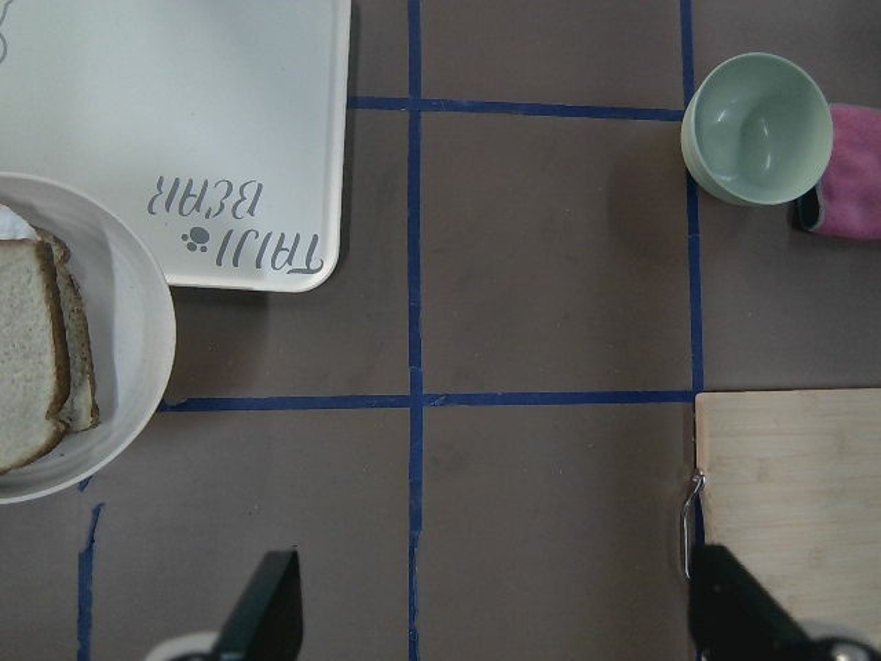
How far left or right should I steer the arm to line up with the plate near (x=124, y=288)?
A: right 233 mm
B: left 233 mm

B: left 233 mm

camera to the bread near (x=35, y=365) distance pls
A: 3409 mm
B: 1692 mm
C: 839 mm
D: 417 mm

D: 417 mm

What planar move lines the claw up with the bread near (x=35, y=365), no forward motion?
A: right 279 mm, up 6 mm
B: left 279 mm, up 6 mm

B: left 279 mm, up 6 mm

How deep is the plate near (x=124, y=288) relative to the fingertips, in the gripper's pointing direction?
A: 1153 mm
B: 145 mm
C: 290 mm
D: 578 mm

C: 290 mm

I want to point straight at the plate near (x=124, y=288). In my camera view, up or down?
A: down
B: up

B: up

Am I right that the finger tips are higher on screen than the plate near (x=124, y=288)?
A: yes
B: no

B: no

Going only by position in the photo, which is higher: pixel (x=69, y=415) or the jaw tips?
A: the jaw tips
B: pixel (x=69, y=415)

B: pixel (x=69, y=415)

